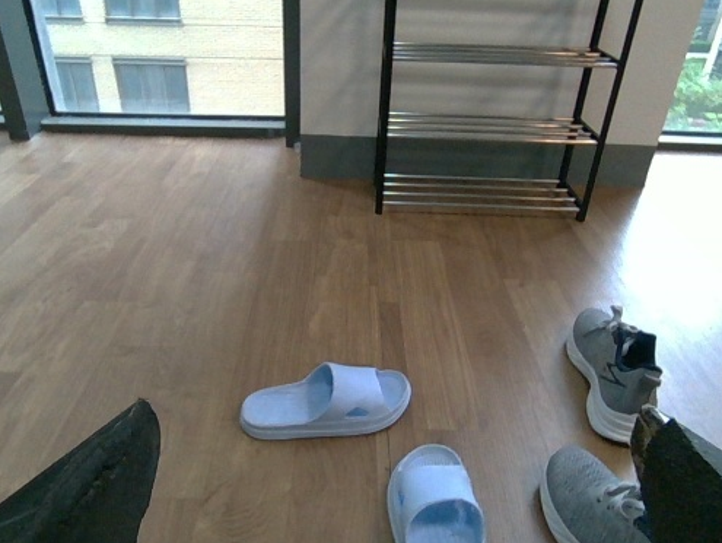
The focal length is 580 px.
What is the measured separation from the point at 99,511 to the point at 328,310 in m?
0.934

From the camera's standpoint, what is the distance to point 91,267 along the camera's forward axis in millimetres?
1109

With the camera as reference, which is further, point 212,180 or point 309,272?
point 212,180

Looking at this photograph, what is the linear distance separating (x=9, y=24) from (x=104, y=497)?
6.564 feet

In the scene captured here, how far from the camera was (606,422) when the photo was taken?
30.35 inches

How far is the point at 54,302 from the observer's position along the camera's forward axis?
3.295 ft

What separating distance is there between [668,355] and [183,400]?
2.464ft

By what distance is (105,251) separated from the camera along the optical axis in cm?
116.9

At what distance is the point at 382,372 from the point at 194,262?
508mm

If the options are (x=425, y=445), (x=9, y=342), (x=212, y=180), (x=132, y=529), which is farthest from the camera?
(x=212, y=180)

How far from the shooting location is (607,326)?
2.729 feet

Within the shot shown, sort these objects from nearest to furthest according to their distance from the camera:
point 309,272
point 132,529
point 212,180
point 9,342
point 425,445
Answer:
point 132,529 < point 425,445 < point 9,342 < point 309,272 < point 212,180

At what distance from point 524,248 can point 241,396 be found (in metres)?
0.699

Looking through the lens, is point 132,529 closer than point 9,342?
Yes

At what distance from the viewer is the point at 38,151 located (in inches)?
65.15

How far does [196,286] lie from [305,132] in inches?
24.31

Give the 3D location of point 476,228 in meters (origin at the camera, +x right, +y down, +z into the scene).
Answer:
(0.255, -0.095, 1.313)

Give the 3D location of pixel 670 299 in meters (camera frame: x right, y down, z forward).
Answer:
(0.564, 0.053, 1.078)

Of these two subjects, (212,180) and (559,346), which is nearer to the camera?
(559,346)

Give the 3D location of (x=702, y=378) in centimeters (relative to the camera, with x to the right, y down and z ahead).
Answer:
(51.4, 16.2, 88.5)

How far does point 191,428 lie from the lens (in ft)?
2.484

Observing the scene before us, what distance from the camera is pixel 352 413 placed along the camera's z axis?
74.9 cm

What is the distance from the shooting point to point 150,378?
83.6cm
